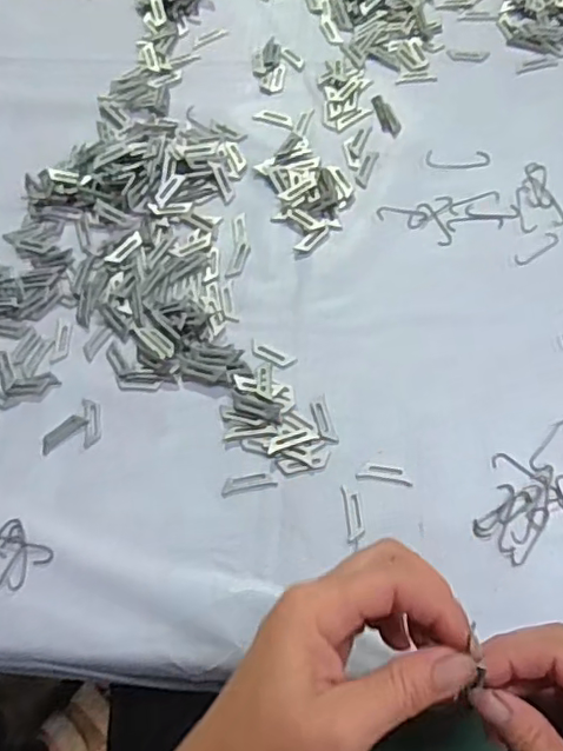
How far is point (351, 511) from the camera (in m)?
0.41
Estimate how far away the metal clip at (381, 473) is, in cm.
42.7
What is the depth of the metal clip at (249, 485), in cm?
43.1
